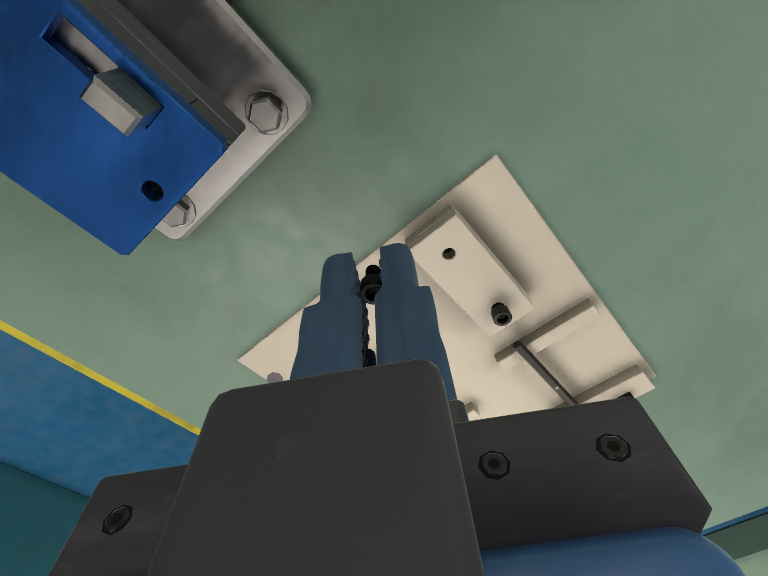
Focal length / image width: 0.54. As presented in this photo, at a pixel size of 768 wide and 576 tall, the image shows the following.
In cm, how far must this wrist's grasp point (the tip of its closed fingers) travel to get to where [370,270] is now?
0.5

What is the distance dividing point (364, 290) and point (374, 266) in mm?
15

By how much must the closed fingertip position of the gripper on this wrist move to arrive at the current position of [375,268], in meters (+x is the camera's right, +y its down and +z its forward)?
(0.001, -0.005, 0.003)

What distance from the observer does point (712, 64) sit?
0.183 meters

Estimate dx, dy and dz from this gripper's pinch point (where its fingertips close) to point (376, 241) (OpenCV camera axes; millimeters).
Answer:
(0, -22, 65)

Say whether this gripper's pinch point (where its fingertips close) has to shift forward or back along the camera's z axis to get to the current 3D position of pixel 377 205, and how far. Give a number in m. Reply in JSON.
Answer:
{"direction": "forward", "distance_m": 0.054}

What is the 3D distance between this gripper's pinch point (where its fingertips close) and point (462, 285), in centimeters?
7.8

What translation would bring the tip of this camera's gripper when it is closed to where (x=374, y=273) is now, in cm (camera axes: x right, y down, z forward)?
(0.1, -0.3, -0.4)

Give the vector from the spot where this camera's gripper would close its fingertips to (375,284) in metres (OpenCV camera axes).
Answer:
(0.001, 0.001, -0.009)

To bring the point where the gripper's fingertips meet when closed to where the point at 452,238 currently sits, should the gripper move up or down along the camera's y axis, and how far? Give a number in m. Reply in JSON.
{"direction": "up", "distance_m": 0.021}

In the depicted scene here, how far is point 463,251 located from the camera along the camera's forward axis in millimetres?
211

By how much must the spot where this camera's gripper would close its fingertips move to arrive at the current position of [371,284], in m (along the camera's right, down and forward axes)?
(0.000, 0.001, -0.009)

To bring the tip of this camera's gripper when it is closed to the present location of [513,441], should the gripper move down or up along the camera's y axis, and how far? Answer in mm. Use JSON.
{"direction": "down", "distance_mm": 27}

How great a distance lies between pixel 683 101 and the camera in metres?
0.191

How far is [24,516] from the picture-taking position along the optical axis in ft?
5.246

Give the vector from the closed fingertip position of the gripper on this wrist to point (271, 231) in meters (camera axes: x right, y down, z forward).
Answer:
(-0.053, -0.026, 0.059)

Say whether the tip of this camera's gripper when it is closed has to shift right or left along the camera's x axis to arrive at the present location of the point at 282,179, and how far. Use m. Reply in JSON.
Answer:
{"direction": "left", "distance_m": 0.044}

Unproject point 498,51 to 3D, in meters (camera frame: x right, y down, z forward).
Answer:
(0.047, -0.098, 0.177)
